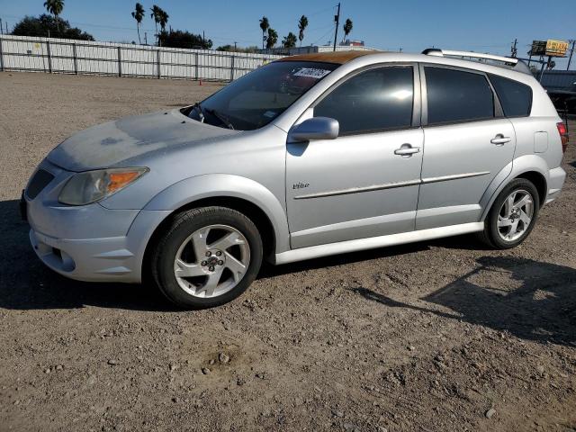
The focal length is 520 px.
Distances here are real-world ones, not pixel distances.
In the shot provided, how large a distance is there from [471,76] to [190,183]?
2.78m

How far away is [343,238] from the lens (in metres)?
3.97

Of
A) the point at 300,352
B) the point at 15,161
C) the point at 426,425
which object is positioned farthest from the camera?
the point at 15,161

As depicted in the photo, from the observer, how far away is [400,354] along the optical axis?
10.3ft

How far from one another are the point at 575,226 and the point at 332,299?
364 cm

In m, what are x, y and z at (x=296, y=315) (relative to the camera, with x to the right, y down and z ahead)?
(0.06, 0.68, 3.55)

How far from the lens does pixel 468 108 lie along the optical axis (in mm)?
4480

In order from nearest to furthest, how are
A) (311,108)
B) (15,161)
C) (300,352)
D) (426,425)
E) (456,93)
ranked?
(426,425) → (300,352) → (311,108) → (456,93) → (15,161)

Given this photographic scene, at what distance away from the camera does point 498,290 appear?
411 cm

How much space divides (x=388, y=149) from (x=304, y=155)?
0.73 meters

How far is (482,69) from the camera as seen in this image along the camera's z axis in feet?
15.3

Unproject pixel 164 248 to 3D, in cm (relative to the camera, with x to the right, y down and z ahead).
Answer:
(-79, 21, 329)

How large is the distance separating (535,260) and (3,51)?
37976mm

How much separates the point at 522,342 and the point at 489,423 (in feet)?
3.07

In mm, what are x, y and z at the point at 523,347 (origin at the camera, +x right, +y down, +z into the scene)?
(1481, 830, 3256)

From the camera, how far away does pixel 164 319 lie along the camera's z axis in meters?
3.41

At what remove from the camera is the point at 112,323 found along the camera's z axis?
10.9 feet

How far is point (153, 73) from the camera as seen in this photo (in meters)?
39.2

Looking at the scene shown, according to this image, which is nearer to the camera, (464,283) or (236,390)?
(236,390)

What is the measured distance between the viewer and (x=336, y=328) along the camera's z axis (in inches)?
133

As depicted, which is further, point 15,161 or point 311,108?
point 15,161

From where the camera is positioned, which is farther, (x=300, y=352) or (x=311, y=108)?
(x=311, y=108)

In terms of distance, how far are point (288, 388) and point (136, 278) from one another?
1.25 m
